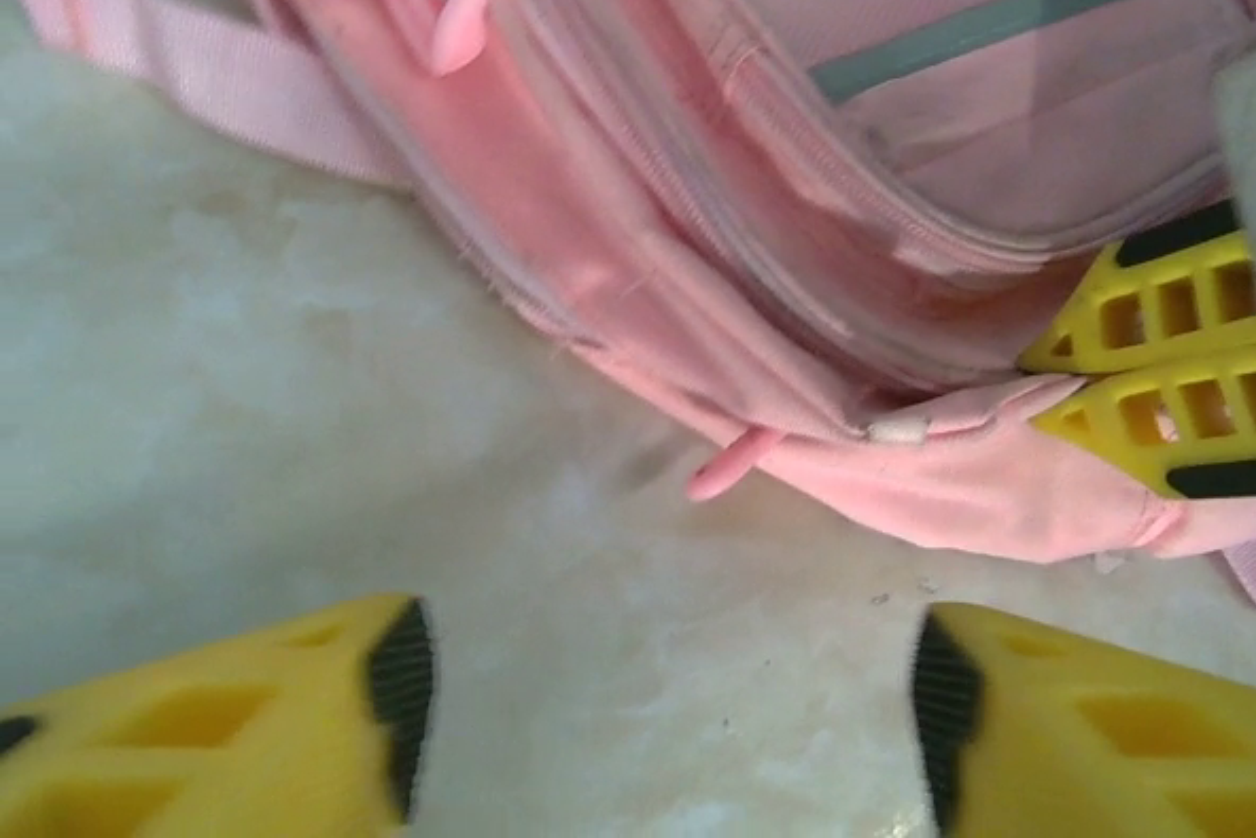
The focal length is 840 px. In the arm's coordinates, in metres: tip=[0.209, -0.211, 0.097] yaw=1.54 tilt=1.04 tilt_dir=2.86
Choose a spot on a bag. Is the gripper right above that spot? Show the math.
Bag: pixel (934, 98)
Going straight down, the gripper lands at: (501, 715)
Error right in the picture ≈ 0.074 m
Error up in the picture ≈ 0.131 m
Picture right, in the arm's axes = (cos(yaw), sin(yaw)) = (cos(1.54), sin(1.54)) = (0.031, 1.000)
Picture up, in the arm's axes = (-sin(yaw), cos(yaw)) = (-1.000, 0.031)
Move = error right * picture right + error up * picture up = 0.074 * (0.031, 1.000) + 0.131 * (-1.000, 0.031) = (-0.129, 0.078) m
New position = tip + move = (0.209, -0.211) + (-0.129, 0.078) = (0.080, -0.133) m
Length of the move = sqrt((-0.129)^2 + 0.078^2) = 0.151 m
Lined up (within 0.02 m)? 0.151 >= 0.02, so no
